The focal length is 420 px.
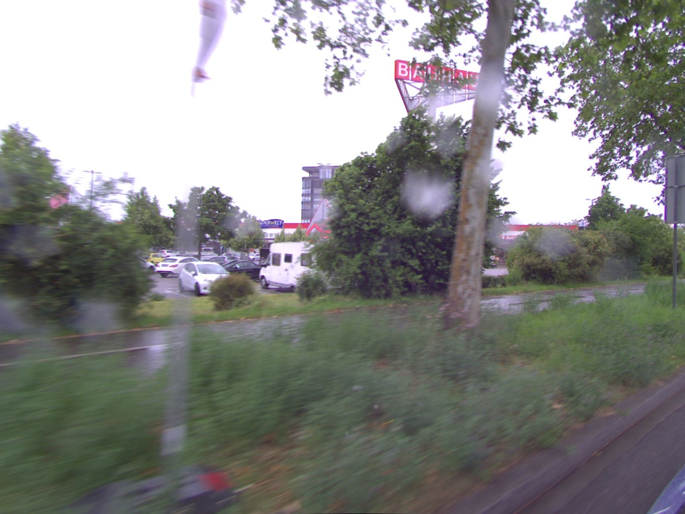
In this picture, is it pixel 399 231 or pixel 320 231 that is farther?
pixel 320 231

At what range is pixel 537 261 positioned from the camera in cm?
2090

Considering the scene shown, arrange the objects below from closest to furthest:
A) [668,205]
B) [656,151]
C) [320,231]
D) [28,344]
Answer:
1. [28,344]
2. [668,205]
3. [320,231]
4. [656,151]

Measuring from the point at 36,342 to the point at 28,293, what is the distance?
1.34m

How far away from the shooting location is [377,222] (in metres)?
14.0

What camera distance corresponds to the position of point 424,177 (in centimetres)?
1610

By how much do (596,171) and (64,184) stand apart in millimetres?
17674

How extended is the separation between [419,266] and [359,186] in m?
5.51

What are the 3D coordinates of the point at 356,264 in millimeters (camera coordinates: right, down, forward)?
(444, 231, 13137)

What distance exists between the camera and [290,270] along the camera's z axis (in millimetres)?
21441

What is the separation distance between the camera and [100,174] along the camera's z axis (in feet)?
30.3

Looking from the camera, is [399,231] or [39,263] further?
[399,231]

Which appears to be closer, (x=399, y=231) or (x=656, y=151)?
(x=399, y=231)

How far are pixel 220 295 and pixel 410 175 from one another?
7505 mm

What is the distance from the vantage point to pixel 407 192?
15.1m

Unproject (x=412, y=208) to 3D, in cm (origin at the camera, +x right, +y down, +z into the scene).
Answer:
(254, -168, 1511)

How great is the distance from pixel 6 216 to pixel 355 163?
38.9 feet

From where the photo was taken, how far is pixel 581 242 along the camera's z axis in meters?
23.0

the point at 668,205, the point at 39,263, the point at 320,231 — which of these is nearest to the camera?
the point at 39,263

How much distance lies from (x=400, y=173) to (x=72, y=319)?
10795mm

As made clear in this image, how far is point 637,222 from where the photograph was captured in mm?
30739

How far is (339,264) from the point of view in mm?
13745

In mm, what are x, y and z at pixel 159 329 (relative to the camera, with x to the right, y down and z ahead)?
(-3667, 1406, 8732)
